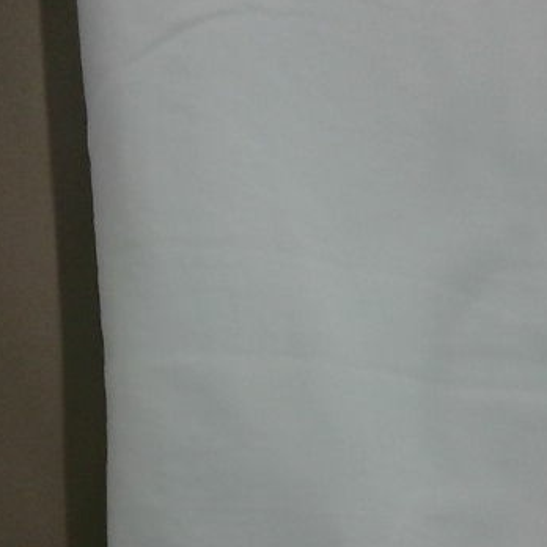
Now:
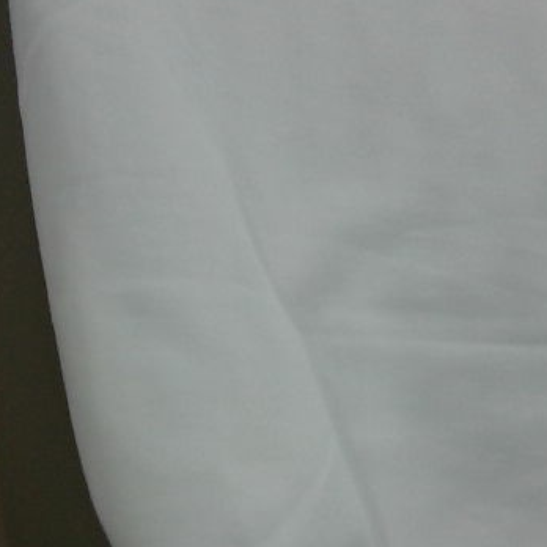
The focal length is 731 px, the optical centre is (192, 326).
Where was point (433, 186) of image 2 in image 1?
[516, 228]
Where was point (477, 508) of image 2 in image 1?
out of view
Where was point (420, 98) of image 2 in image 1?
[503, 136]
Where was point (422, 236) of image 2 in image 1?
[505, 282]
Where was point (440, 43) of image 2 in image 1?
[523, 78]
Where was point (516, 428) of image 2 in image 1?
out of view
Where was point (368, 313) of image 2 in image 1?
[452, 364]
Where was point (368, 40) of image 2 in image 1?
[450, 75]
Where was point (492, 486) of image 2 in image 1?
out of view
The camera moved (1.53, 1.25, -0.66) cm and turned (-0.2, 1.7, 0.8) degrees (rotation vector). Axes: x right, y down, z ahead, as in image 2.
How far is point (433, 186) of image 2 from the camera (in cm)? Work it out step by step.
In image 1: (516, 228)
Lens distortion: small
Corrected for the turn = (516, 228) rotated by (0.2, -1.7, -0.8) degrees = (489, 222)
Parallax in x = 489 - 433 = 56 px
Pixels from centre = 489 - 192 = 297 px
Depth = (focal length * move right - pixels from centre * move ahead) / parallax = (731 * 1.53 - 297 * (-0.66)) / 56 = (1118.43 - (-196.02)) / 56 = 1314.45 / 56 = 23.5 cm
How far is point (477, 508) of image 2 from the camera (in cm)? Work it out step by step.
In image 1: out of view, so can't triangulate
Depth by eye ~ 20.7 cm
